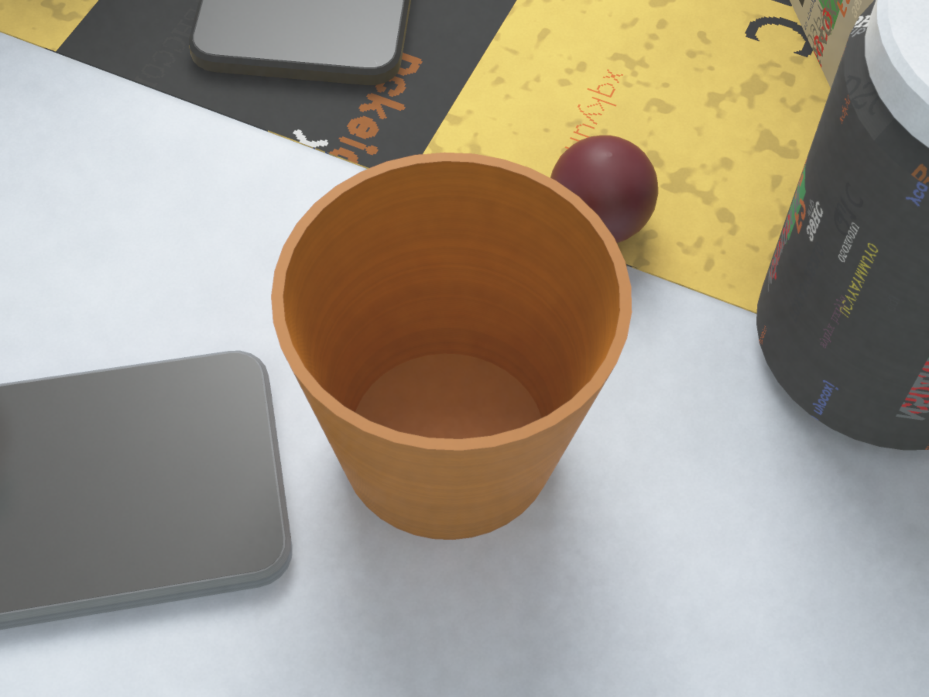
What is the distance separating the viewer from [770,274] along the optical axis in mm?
429

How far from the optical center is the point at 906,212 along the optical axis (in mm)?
344

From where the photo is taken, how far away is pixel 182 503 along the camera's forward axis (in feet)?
1.33

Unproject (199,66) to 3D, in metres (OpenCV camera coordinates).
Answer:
(-0.093, -0.098, 0.502)

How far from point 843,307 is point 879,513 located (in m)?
0.07

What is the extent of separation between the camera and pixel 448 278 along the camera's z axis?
0.42 meters

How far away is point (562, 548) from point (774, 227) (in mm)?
137

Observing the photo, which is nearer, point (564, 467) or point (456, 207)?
point (456, 207)

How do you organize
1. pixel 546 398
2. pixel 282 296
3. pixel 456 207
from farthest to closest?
1. pixel 546 398
2. pixel 456 207
3. pixel 282 296

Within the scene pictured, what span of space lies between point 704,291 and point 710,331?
0.049ft

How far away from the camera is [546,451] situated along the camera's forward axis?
36.1 cm

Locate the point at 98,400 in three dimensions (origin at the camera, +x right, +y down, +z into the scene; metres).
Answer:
(-0.108, 0.015, 0.423)

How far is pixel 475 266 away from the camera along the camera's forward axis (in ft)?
1.35

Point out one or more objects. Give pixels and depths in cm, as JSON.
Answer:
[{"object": "ball", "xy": [611, 182], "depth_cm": 44.0}]

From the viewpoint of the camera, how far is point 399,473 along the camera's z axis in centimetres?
36.0

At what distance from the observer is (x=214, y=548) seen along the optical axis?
39.9 cm

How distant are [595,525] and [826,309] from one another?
89mm

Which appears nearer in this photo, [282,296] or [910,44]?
[910,44]
